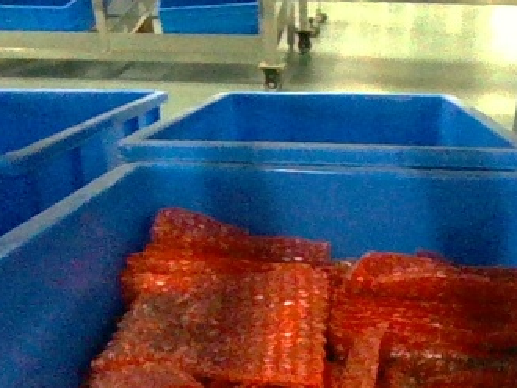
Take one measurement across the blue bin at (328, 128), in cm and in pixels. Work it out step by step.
True span ≈ 35.2 cm
Edge pixels: (153, 125), (511, 133)
Span in the image = √((511 − 153)² + (133 − 125)²) = 358 px
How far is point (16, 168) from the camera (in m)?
0.53
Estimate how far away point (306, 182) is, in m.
0.50
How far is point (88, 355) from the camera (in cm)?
40.0
